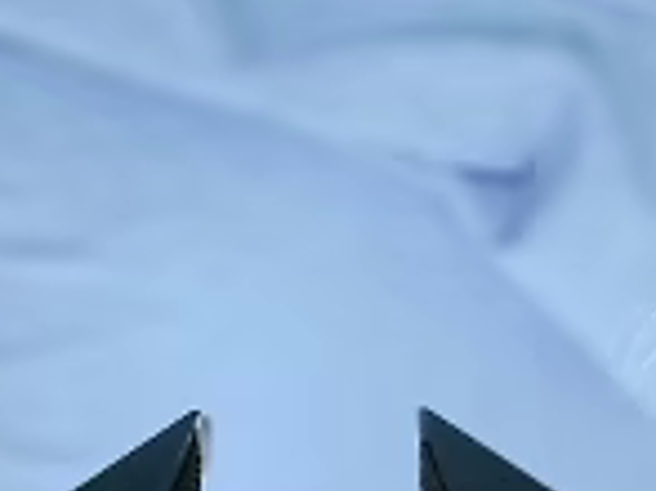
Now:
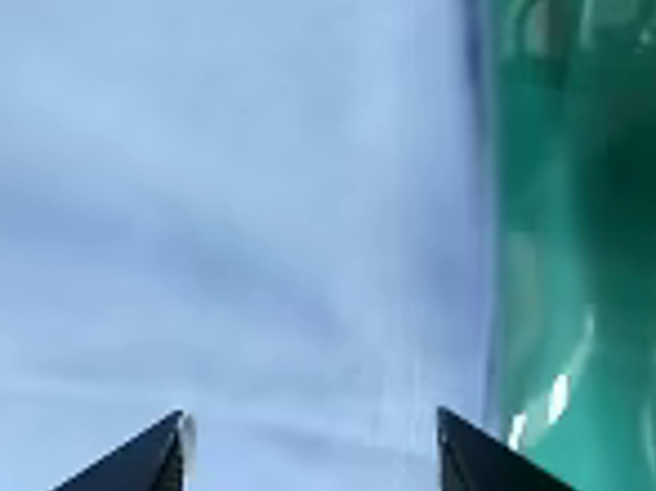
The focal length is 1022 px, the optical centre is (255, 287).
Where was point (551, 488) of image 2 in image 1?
on the gripper
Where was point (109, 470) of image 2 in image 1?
on the gripper
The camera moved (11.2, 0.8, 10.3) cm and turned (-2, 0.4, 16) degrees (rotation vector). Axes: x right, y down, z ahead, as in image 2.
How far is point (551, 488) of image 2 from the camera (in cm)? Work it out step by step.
In image 1: it moves with the camera, so can't triangulate
Estimated depth ≈ 13.7 cm
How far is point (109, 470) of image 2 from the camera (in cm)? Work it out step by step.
In image 1: it moves with the camera, so can't triangulate
Estimated depth ≈ 14.0 cm
